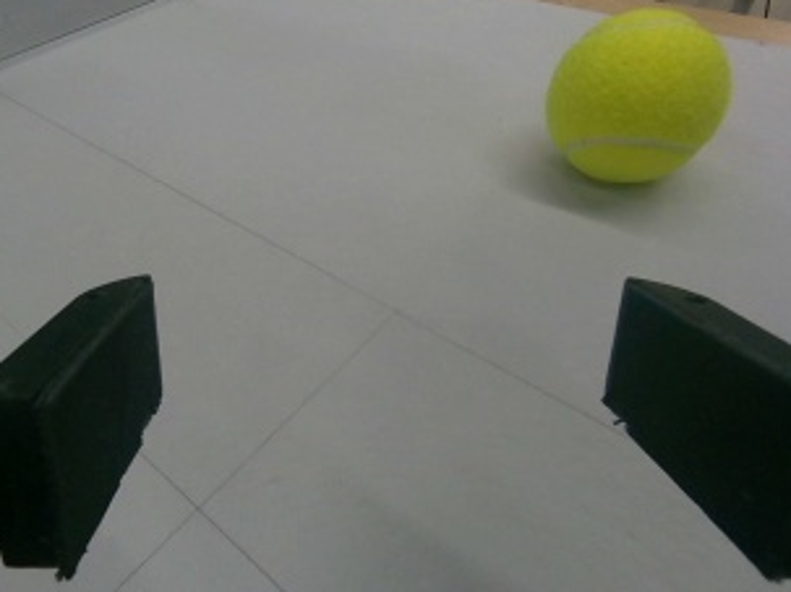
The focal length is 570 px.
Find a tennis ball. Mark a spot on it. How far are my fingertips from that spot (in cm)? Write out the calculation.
Where the fingertips would meet: at (375, 311), depth ≈ 11.2 cm
Tennis ball: at (640, 84), depth ≈ 20.6 cm
Ahead = object depth - fingertip depth = 20.6 - 11.2 = 9.4 cm
Right of the fingertips ≈ 10.4 cm
Down from the fingertips ≈ -7.7 cm
Distance = √(ahead² + right² + down²) = √(9.4² + 10.4² + (-7.7)²) = 16.0 cm
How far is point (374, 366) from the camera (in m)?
0.188
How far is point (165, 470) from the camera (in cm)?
16.6
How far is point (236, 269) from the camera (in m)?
0.226
